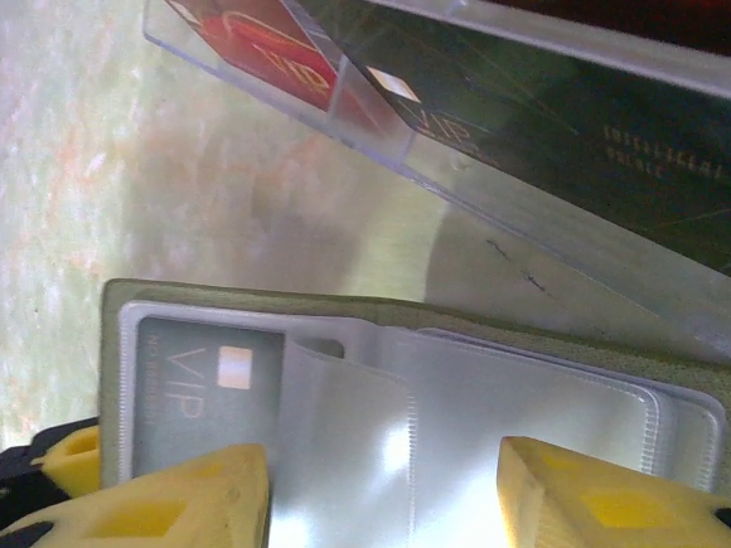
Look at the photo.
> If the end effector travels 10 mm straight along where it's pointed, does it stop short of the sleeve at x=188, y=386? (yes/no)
yes
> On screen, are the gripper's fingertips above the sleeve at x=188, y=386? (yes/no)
no
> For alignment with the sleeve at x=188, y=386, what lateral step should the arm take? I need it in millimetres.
48 left
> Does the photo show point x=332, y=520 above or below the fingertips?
below
